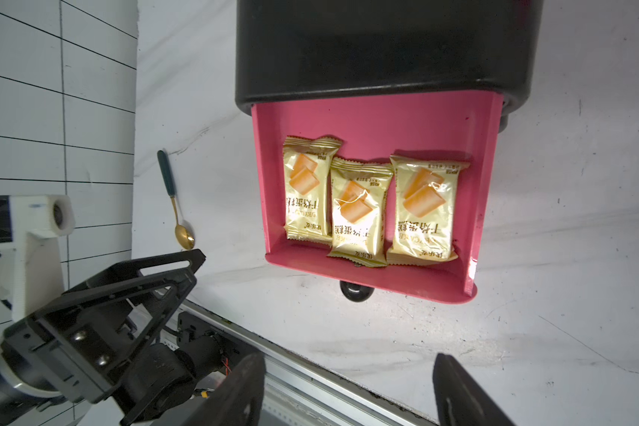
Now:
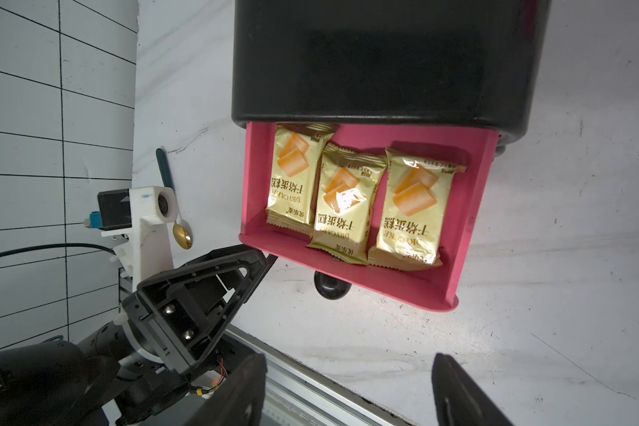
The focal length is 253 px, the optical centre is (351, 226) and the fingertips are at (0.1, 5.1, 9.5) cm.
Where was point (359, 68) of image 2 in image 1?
[362, 39]
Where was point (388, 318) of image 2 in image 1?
[393, 308]
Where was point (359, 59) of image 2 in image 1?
[362, 30]
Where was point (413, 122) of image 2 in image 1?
[417, 90]
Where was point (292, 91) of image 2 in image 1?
[296, 67]
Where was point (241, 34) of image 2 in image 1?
[244, 17]
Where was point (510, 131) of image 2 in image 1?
[513, 93]
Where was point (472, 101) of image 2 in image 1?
[475, 62]
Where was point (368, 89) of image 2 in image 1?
[371, 60]
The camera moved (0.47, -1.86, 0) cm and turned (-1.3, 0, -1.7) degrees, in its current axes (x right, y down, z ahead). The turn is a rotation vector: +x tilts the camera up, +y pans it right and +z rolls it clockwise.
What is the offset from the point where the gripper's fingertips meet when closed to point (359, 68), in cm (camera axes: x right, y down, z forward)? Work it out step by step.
Match in image 1: (362, 39)
Lens distortion: small, but non-square pixels can throw off triangulation
Depth ≈ 13.9 cm
Right of the camera ≈ 0.4 cm
Down from the camera ≈ -8.1 cm
From the fingertips = (right, down, depth) − fingertips = (0.4, -8.1, 13.9) − (0.1, 5.1, 9.5) = (0.3, -13.2, 4.4) cm
If I closed now, would that point be between the fingertips? no
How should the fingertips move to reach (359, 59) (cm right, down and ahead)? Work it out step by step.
Match in image 1: (362, 30)
Lens distortion: small, but non-square pixels can throw off triangulation
Depth ≈ 13.9 cm
Right of the camera ≈ 0.5 cm
Down from the camera ≈ -8.6 cm
From the fingertips = (right, down, depth) − fingertips = (0.5, -8.6, 13.9) − (0.1, 5.1, 9.5) = (0.4, -13.7, 4.4) cm
If I closed now, would that point be between the fingertips? no
